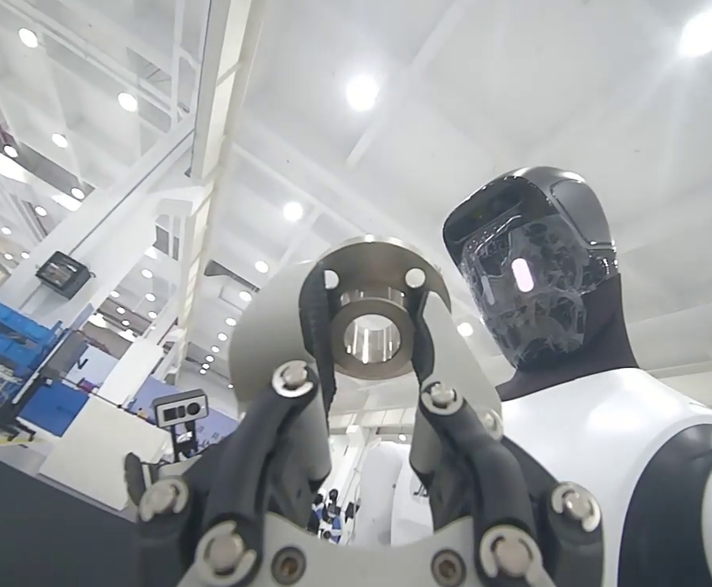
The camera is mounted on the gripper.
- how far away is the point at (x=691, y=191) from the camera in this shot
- around 3.23 metres
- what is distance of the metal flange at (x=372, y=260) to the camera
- around 0.13 metres
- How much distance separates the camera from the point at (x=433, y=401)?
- around 0.09 metres
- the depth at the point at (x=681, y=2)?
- around 2.36 metres
